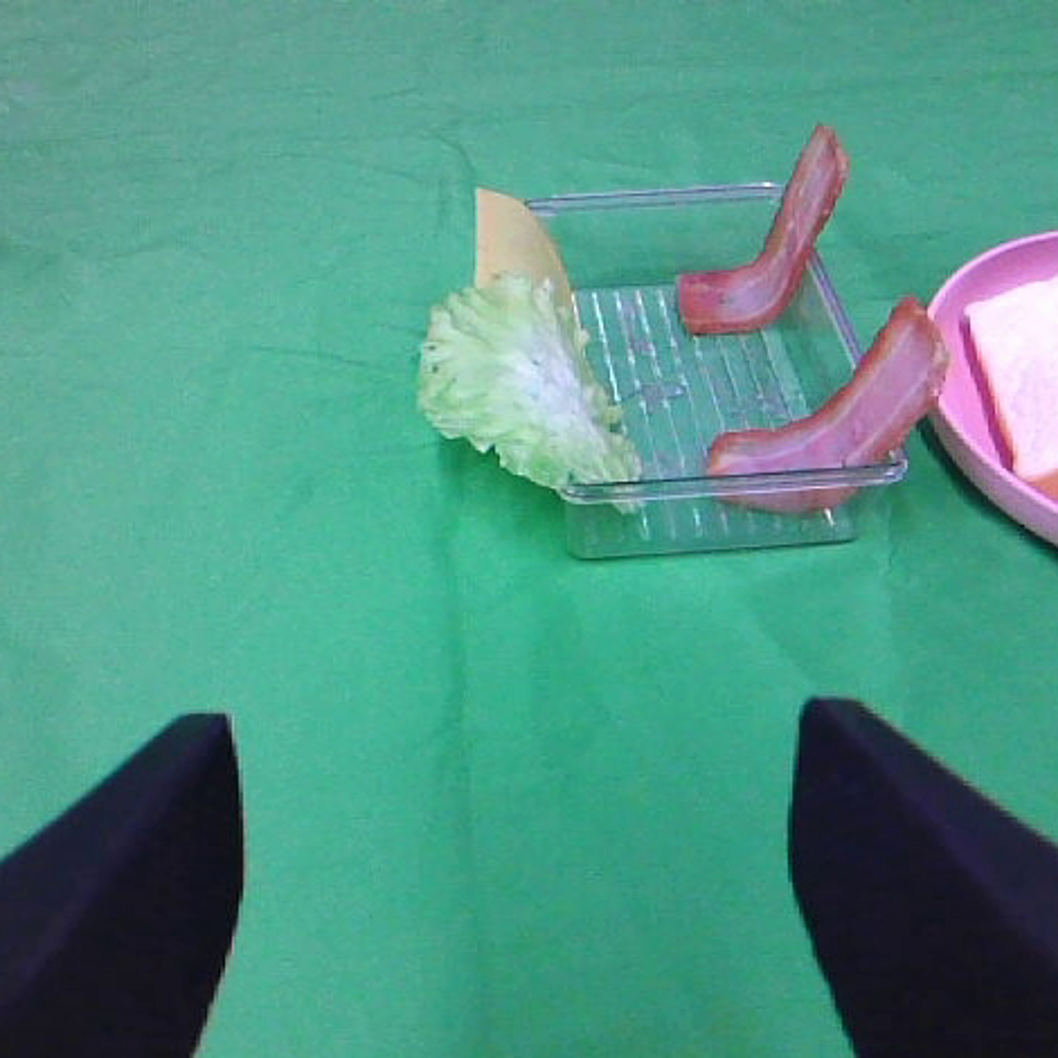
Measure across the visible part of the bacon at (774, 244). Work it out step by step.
Real size ≈ 10.2 cm
Endpoints: (696, 331), (848, 165)
Size in pixels = sqrt((848 - 696)^2 + (331 - 165)^2) = 225 px
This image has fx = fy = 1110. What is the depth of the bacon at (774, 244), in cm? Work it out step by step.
Distance from the camera = focal length * real size / size in pixels = 1110 * 10.2 / 225 = 50.3 cm
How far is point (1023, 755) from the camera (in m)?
0.393
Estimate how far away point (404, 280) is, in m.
0.571
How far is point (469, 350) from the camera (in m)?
0.445
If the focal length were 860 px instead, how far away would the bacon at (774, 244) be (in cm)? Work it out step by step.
Distance from the camera = focal length * real size / size in pixels = 860 * 10.2 / 225 = 39.0 cm
